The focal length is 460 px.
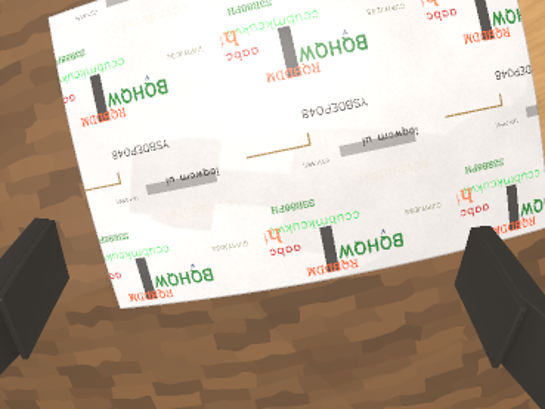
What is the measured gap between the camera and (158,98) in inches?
5.71

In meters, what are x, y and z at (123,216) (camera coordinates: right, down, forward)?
(-0.052, 0.005, 0.156)

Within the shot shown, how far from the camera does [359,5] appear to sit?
13.3 cm

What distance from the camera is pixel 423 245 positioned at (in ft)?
0.496

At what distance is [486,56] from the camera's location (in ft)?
0.441

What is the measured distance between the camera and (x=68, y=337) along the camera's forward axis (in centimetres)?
28.7

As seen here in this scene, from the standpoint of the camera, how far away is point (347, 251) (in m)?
0.153

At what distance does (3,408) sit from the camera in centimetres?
31.3

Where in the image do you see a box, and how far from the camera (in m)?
[304, 112], 0.143 m

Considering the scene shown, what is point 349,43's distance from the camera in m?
0.137
